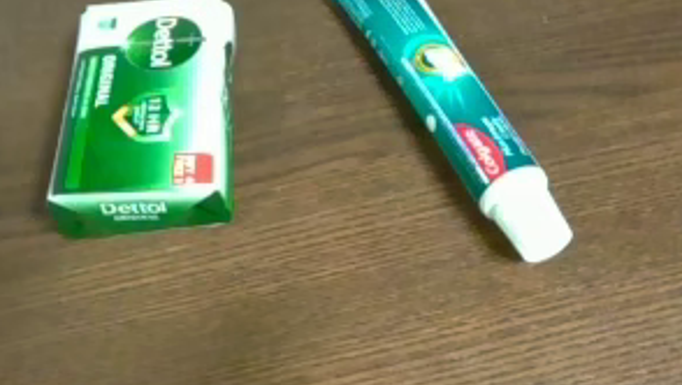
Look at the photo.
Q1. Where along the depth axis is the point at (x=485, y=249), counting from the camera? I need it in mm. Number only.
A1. 245

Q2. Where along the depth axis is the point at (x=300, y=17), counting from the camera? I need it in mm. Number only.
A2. 307

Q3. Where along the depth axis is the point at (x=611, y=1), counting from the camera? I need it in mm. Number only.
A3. 306

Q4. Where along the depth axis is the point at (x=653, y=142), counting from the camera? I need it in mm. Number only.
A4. 266

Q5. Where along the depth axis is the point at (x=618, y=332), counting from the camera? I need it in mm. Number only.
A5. 228

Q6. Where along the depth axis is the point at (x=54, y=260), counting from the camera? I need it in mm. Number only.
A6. 245

